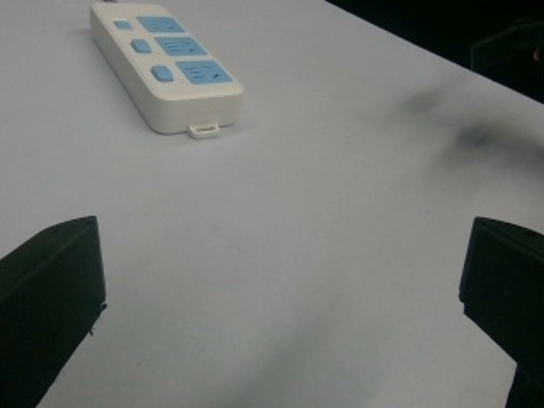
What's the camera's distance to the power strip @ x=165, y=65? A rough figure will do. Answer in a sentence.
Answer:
The camera sees the power strip @ x=165, y=65 at a depth of 26 cm.
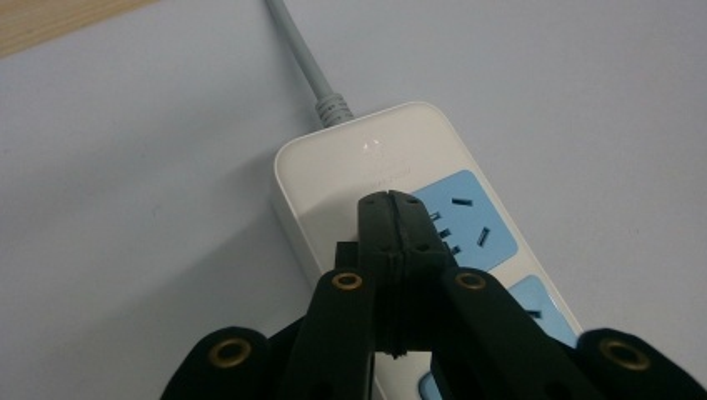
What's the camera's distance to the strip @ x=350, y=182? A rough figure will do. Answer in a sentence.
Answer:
The camera sees the strip @ x=350, y=182 at a depth of 12 cm.
